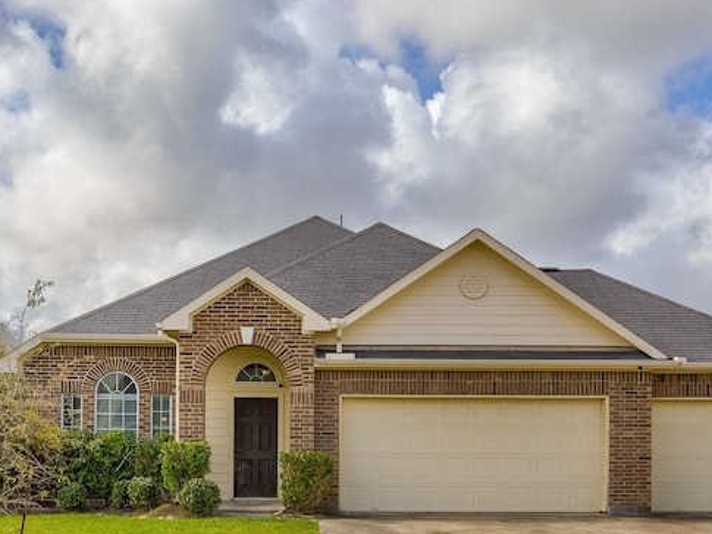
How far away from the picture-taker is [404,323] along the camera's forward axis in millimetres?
18480

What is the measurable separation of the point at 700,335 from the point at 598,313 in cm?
314

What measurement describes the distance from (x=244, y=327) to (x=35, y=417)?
5.64m

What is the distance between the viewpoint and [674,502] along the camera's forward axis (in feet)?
62.4

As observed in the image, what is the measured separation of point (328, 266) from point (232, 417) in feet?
13.6

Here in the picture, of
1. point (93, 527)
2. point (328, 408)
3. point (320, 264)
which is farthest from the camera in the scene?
point (320, 264)

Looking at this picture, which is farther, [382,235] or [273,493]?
[382,235]

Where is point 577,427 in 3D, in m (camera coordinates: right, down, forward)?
(4.33, 3.14, 18.42)

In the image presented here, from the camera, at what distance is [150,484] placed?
17736mm

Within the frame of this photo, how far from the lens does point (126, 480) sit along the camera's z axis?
60.4 ft

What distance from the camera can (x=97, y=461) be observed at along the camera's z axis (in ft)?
60.8

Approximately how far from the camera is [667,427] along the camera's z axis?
62.5 ft

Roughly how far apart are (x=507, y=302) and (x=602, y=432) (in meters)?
3.11

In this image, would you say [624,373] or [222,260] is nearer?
[624,373]

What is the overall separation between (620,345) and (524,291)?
2.18 meters

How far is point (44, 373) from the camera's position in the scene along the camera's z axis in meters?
19.8

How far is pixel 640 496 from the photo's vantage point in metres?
18.1

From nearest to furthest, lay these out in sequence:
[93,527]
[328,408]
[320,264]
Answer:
1. [93,527]
2. [328,408]
3. [320,264]

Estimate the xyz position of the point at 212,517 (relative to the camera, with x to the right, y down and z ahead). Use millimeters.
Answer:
(-2520, 4389, 16692)

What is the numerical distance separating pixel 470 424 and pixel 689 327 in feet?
18.3

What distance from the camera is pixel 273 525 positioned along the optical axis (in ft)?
50.9

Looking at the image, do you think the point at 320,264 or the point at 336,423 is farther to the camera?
the point at 320,264

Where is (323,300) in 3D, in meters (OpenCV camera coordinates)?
(-0.68, 0.70, 20.02)
